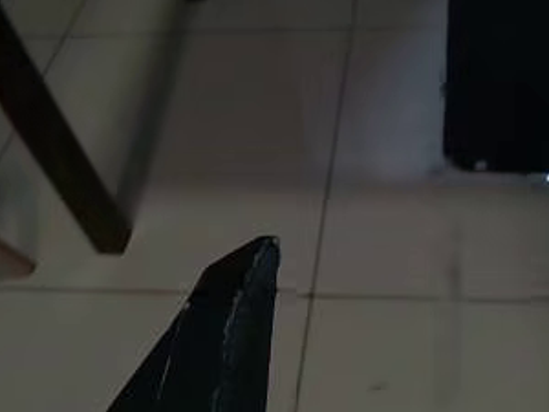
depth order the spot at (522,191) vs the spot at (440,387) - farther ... The spot at (522,191)
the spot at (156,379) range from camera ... 8 cm
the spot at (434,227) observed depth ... 98 cm
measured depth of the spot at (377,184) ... 104 cm
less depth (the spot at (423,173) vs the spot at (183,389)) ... The spot at (183,389)
